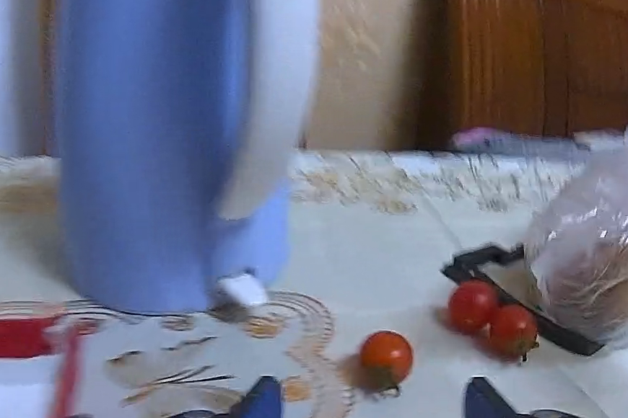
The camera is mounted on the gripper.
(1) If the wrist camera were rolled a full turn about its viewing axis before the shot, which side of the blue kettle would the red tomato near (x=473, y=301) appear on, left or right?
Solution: right
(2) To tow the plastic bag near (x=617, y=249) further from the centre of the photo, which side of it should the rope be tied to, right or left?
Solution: right
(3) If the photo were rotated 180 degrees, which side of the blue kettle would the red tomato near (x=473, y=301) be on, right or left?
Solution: left
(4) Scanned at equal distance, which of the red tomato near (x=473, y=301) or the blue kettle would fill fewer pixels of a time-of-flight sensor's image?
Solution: the red tomato
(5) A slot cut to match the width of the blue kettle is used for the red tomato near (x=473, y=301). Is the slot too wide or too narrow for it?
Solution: too wide
